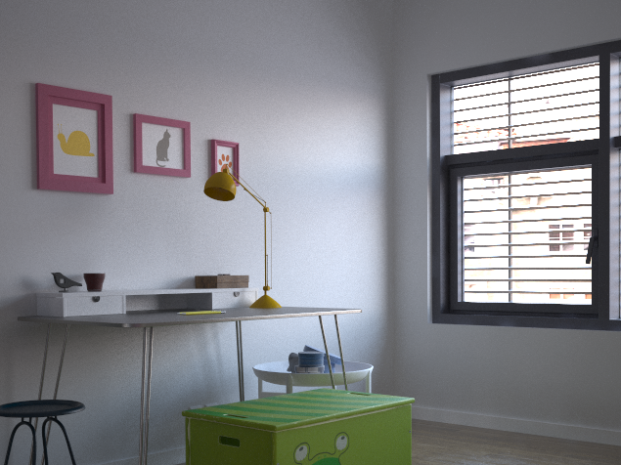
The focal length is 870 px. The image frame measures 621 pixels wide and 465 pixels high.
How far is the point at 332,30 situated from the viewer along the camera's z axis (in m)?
5.13

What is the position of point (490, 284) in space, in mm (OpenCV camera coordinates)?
(1087, 318, 5246)

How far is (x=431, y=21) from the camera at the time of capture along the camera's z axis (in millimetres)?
5379

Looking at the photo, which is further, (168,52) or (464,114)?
(464,114)

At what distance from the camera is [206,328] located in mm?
4297

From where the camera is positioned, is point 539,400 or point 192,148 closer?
point 192,148

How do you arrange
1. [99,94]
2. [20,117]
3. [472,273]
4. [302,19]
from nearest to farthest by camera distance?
[20,117]
[99,94]
[302,19]
[472,273]

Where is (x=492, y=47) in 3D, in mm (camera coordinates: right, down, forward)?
(1047, -1062, 5098)

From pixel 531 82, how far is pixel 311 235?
5.14 feet

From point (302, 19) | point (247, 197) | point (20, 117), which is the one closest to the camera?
point (20, 117)

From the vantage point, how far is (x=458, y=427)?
16.6ft

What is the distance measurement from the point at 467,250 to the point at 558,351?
0.90 m

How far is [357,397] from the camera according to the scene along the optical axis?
3466 millimetres

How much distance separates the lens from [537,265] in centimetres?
505

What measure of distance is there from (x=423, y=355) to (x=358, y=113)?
1530 mm

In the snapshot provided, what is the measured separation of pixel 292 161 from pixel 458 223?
3.91 feet

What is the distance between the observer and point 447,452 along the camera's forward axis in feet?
14.3

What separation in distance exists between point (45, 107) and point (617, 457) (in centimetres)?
313

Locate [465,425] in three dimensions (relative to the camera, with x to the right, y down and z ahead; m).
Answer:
(0.92, 1.15, 5.11)

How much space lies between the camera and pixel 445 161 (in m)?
5.41

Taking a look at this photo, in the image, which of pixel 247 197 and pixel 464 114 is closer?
pixel 247 197

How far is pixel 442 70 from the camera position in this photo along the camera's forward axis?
5.32 m

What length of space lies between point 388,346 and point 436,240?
2.39 ft
